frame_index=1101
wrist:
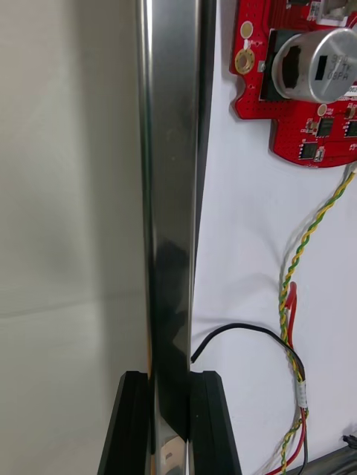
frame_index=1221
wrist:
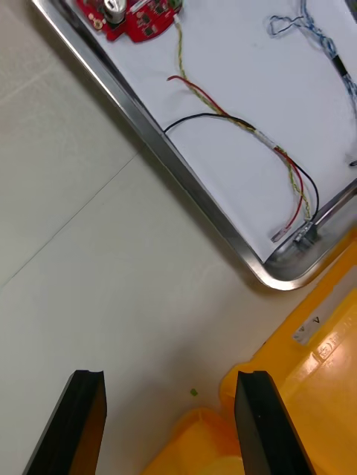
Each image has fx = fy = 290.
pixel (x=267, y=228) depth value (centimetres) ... 27.5
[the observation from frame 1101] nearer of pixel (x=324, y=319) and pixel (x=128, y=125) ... pixel (x=128, y=125)
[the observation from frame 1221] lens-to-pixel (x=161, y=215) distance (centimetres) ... 25.4
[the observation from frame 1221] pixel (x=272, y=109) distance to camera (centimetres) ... 26.4
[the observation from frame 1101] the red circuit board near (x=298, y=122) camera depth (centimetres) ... 11.0
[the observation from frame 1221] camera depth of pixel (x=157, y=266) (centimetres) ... 25.7
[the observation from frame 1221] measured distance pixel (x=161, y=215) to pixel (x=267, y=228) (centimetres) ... 10.1
